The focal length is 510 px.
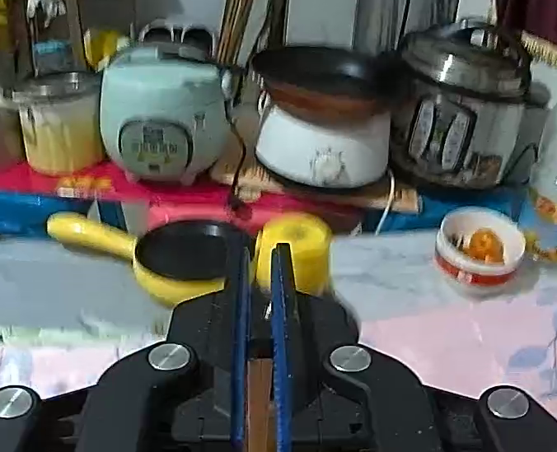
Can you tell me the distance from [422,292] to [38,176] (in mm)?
649

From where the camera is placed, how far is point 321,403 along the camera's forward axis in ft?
0.262

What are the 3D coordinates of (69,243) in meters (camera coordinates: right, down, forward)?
(-0.296, 0.033, 0.682)

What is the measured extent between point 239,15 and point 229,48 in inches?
6.29

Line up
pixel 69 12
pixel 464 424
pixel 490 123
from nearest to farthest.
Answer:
pixel 464 424, pixel 490 123, pixel 69 12

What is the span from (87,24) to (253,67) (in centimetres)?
143.4

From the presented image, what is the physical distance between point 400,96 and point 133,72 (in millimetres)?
440

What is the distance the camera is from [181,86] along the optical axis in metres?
0.728

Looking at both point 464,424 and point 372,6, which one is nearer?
point 464,424

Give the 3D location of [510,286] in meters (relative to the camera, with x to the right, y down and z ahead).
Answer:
(0.291, 0.087, 0.593)

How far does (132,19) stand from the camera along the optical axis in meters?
1.970

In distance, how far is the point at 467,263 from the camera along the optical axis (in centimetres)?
58.6

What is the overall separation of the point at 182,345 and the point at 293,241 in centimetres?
14.5

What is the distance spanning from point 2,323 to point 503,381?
1.810 ft

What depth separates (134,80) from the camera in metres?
0.734

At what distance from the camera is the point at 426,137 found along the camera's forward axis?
2.596ft

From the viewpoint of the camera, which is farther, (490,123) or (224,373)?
(490,123)

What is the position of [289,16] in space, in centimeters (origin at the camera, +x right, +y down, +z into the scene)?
(5.2, -88.8, 203.3)

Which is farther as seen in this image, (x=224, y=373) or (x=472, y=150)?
(x=472, y=150)

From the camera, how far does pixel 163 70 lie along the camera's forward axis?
0.744m

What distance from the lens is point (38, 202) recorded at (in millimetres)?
765

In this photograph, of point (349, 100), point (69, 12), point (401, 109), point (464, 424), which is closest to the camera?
point (464, 424)

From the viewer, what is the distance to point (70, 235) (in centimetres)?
64.0
